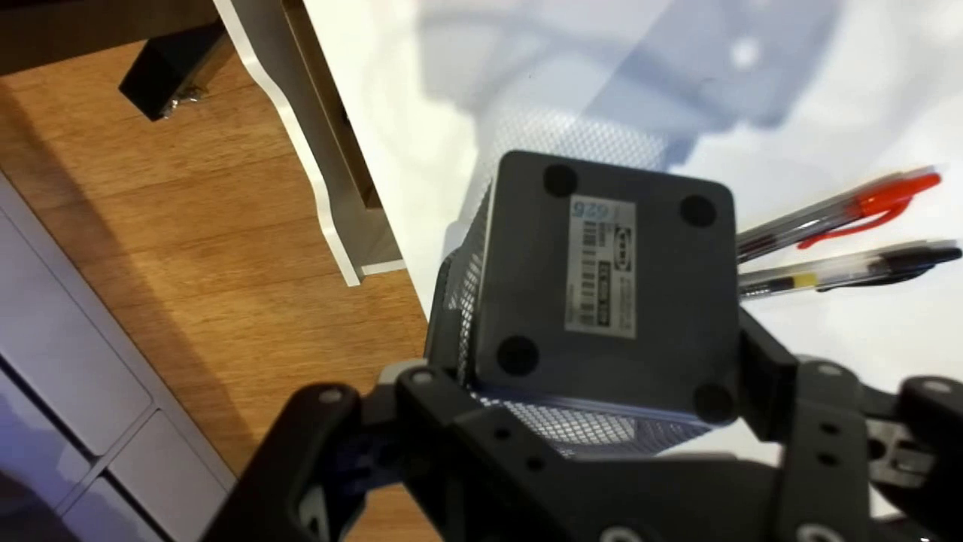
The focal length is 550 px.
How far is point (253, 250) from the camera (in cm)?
128.1
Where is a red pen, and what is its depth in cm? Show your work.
Pixel: (881, 198)
Edge pixels: (831, 198), (845, 235)
Apparent span = sqrt((845 - 831)^2 + (235 - 198)^2) = 40 px
Physical span ≈ 1.8 cm
Distance from the camera = focal length * physical span / apparent span = 550 * 1.8 / 40 = 24.8 cm
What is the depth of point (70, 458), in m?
1.35
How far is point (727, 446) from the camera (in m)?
0.32
